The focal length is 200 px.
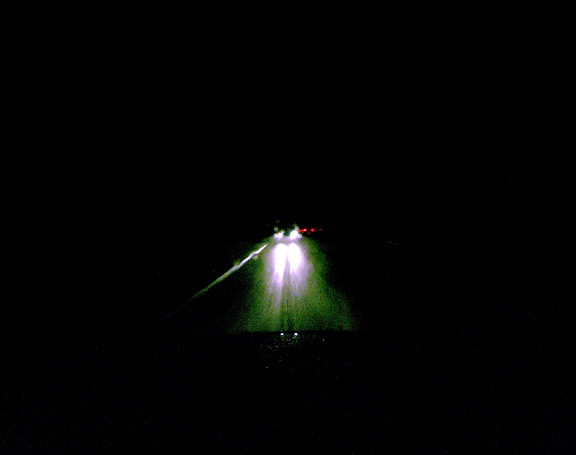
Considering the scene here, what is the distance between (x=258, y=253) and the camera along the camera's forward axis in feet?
44.1

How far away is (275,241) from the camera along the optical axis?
24544 mm

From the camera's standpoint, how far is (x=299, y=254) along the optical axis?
12.1m

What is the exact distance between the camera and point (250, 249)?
14682 mm

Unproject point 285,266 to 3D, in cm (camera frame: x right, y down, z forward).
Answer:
(-18, 159, 877)

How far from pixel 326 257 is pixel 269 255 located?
3691 mm

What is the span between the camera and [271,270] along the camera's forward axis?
8.08m

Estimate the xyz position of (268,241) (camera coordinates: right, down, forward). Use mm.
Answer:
(-2295, 1279, 22225)

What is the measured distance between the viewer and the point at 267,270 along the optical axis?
26.5 feet

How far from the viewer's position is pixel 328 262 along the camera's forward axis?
9.22 metres

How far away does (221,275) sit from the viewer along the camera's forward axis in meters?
6.78

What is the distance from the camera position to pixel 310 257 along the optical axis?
1093cm

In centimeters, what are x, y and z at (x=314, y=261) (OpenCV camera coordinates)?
(123, 153, 974)

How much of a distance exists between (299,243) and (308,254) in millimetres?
8732

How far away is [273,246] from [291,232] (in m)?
5.51
